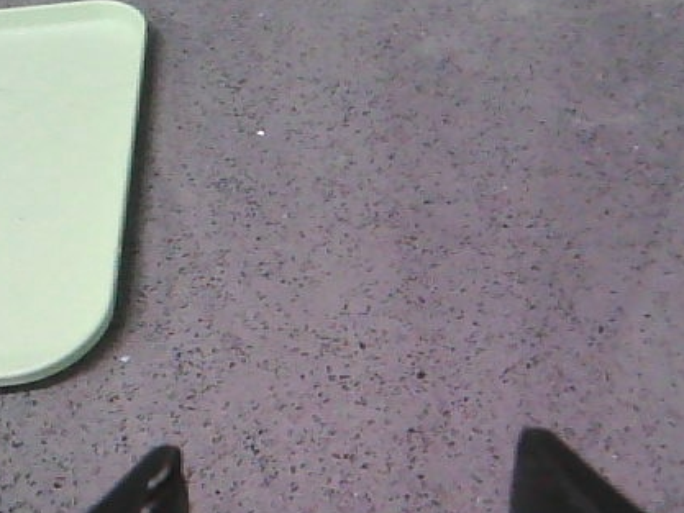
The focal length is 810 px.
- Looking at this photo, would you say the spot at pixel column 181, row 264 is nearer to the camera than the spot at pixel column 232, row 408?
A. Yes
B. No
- B
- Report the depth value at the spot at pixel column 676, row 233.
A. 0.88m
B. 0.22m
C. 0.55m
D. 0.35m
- D
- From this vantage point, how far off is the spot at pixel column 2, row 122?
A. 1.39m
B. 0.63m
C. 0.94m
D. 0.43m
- D
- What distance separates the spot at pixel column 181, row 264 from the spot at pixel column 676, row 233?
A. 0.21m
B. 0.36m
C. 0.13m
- A
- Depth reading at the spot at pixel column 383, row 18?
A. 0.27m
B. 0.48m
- B
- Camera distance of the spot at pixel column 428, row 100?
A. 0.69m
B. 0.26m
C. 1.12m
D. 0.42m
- D
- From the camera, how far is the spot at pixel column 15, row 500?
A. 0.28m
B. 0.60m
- A
